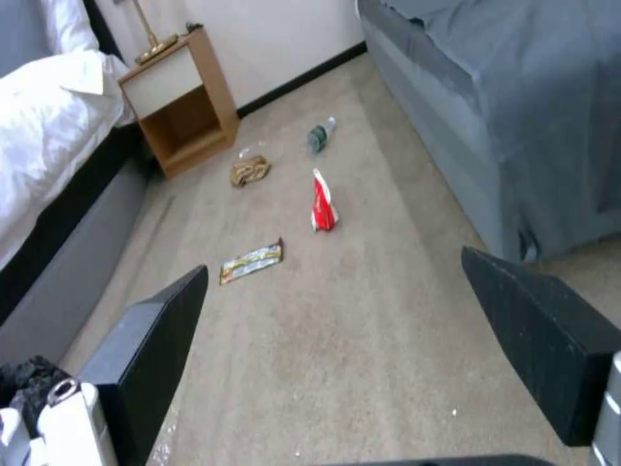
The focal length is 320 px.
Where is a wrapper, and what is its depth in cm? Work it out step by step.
Location: (251, 261)
Edges: (220, 276), (282, 249)
Apparent span = sqrt((282 - 220)^2 + (276 - 249)^2) = 68 px
True span ≈ 20.2 cm
Distance = focal length * true span / apparent span = 320 * 20.2 / 68 = 95.1 cm
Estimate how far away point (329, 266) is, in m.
0.807
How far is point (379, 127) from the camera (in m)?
1.185
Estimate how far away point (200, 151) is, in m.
1.704
